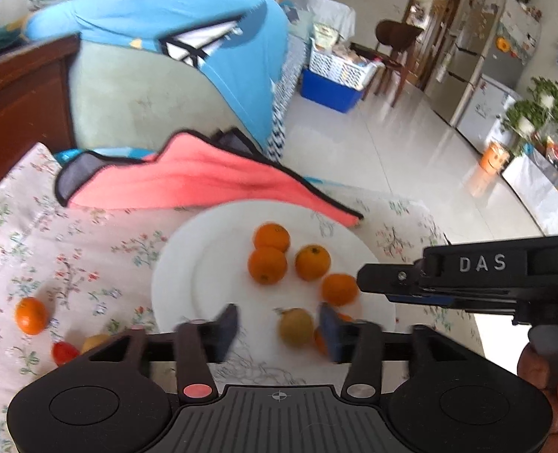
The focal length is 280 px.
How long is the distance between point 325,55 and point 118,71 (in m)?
1.463

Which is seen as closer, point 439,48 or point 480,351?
point 480,351

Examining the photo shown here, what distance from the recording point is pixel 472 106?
206.5 centimetres

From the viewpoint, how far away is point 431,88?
2.890m

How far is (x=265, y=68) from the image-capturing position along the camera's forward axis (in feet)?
0.970

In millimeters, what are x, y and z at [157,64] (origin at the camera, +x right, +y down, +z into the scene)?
(-152, -205, 283)

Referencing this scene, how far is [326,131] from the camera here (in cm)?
133.8

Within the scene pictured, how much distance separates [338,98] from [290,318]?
165.4 cm

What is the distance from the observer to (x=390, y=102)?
2190 millimetres

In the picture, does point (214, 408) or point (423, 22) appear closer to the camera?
point (214, 408)

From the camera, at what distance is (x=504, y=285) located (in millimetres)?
76

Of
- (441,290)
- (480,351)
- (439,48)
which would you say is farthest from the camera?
(439,48)

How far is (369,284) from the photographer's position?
0.164 m

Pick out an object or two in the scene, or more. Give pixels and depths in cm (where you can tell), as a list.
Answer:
- orange (30, 315)
- yellowish fruit (295, 327): 18.7 cm
- floral cloth (74, 246): 21.3 cm
- white plate (175, 276): 20.8 cm

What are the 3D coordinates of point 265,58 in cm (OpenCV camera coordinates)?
(-1.6, -20.0, 28.6)

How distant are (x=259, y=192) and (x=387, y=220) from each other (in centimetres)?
17.0

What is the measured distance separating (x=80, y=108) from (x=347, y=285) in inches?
17.17

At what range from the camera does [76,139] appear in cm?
35.0
